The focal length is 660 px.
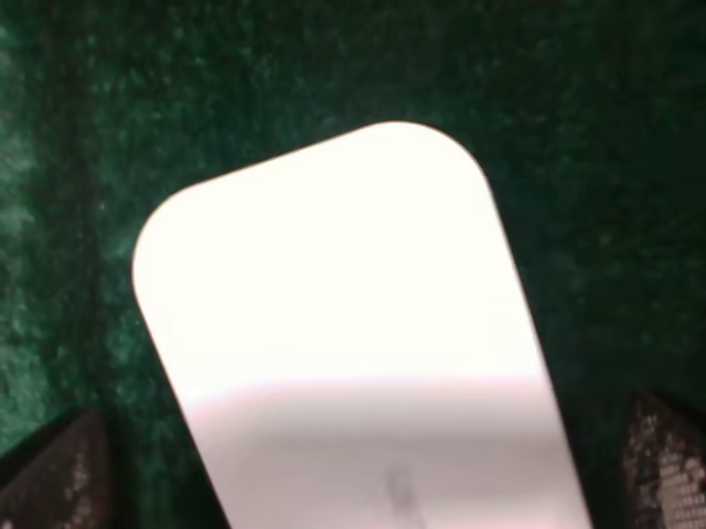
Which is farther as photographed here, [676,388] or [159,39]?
[676,388]

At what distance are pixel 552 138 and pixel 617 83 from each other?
16 mm

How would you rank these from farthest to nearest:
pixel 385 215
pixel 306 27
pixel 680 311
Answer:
pixel 680 311, pixel 306 27, pixel 385 215

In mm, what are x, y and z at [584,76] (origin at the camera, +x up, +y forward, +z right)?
(38, 133, 46)

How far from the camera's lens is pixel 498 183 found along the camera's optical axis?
137 millimetres

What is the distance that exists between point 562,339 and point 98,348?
0.325 ft

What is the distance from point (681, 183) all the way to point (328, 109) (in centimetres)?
7.6

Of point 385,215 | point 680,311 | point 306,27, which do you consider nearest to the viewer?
point 385,215

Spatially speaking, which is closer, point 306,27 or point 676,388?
point 306,27

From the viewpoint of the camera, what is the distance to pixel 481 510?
0.389ft

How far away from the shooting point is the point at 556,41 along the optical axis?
13.1cm

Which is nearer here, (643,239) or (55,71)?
(55,71)

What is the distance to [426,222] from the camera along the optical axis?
0.106 m

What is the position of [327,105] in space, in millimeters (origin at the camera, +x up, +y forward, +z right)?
(32, 130, -5)

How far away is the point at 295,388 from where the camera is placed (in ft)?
0.365

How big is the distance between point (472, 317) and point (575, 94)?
0.055 metres

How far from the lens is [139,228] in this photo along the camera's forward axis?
0.433 ft

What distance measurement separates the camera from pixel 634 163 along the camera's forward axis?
139 millimetres

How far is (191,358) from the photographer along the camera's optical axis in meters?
0.109

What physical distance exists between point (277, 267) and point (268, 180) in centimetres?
1.4

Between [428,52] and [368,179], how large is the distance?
39 mm

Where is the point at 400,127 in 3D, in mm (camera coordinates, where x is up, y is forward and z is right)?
(23, 108, 8)

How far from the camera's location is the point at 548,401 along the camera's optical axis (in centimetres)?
11.6
